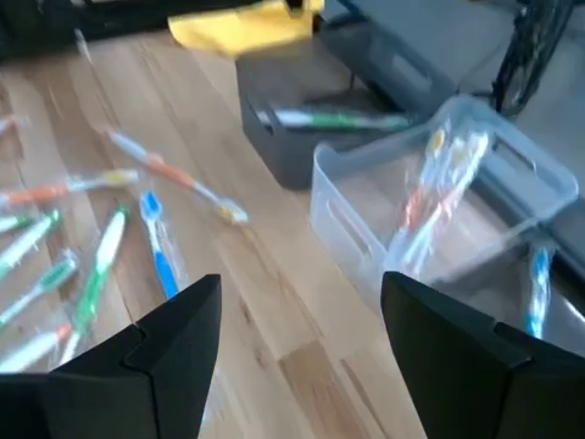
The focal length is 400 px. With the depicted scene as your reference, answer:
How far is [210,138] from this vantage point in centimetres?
42.8

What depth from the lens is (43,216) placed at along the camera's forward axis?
341 mm

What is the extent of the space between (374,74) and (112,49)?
338 mm

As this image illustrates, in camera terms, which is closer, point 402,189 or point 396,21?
point 402,189

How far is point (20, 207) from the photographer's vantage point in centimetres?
34.5

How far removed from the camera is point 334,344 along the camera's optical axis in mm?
313

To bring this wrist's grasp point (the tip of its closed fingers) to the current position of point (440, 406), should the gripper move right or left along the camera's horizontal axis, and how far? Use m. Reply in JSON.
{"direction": "right", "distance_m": 0.025}

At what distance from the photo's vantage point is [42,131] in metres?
0.402

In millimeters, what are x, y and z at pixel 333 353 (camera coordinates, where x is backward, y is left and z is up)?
(-309, -31, -104)

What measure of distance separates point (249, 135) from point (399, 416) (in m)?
0.297

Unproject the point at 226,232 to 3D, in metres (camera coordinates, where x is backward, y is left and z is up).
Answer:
(-0.360, 0.062, -0.012)

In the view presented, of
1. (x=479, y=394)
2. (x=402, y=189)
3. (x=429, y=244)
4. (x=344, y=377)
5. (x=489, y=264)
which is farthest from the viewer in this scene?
(x=402, y=189)

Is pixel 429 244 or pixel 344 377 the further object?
pixel 429 244

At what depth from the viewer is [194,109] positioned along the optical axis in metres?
0.452

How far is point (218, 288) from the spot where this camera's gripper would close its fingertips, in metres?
0.025

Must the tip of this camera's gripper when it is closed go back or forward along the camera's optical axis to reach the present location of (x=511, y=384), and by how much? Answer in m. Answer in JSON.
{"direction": "back", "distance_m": 0.049}

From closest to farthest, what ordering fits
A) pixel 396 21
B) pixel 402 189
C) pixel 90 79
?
pixel 402 189, pixel 90 79, pixel 396 21

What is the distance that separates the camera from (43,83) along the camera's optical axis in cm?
44.4

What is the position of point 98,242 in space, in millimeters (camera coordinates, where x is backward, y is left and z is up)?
(-335, 171, -20)

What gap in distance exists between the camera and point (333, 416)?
0.282m

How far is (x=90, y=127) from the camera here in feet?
1.357

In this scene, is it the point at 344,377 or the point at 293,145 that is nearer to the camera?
the point at 344,377

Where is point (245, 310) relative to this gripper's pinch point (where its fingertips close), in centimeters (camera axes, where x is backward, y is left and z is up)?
(-21.0, 4.3, -5.5)

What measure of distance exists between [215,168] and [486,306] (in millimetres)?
284

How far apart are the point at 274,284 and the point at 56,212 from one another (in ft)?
0.687

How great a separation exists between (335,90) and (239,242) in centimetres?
25.4

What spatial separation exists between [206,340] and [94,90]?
0.458 m
